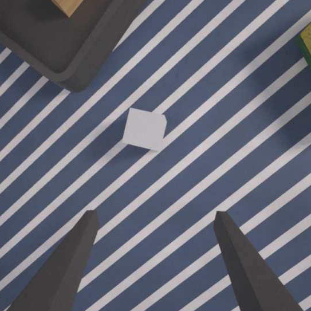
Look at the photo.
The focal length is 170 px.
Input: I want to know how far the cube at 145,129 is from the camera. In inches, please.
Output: ~5.6 in.
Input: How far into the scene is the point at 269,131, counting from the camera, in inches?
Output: ~6.2 in.
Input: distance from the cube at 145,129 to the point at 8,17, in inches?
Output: ~8.1 in.
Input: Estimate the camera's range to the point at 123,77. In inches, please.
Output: ~6.9 in.
